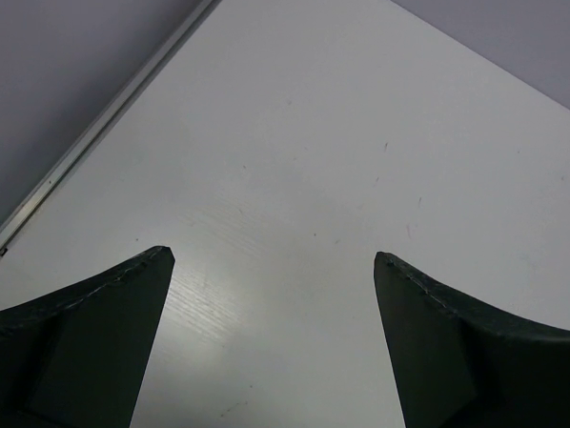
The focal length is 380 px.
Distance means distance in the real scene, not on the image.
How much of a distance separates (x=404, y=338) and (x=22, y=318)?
0.317 feet

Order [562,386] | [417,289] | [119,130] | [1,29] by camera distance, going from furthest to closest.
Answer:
[119,130] → [1,29] → [417,289] → [562,386]

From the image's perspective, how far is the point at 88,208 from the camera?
388 millimetres

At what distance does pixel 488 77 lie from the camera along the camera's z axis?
60.2 centimetres

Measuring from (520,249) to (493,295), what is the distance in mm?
87

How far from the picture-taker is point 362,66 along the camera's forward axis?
1.784 feet

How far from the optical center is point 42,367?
0.073 meters

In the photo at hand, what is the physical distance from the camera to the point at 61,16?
1.210 feet

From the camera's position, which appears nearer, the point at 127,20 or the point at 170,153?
the point at 170,153

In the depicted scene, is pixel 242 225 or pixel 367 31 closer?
pixel 242 225

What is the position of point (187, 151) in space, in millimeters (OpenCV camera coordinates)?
(-113, -73, 435)

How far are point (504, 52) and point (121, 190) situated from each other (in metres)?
0.619

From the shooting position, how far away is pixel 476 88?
1.924 ft

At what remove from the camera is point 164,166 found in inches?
16.64

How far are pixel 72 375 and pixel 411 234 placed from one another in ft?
1.430

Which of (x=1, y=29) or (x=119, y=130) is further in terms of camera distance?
(x=119, y=130)

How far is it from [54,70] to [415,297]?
44.4 cm

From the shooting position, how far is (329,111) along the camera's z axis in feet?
1.647

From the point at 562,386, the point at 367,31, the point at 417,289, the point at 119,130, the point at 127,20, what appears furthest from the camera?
the point at 367,31

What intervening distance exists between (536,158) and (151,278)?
0.621m

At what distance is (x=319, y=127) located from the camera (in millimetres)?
489

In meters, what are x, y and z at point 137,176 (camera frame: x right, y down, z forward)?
(-0.162, -0.041, 0.411)

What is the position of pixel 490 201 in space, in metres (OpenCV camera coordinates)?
(0.285, -0.017, 0.516)
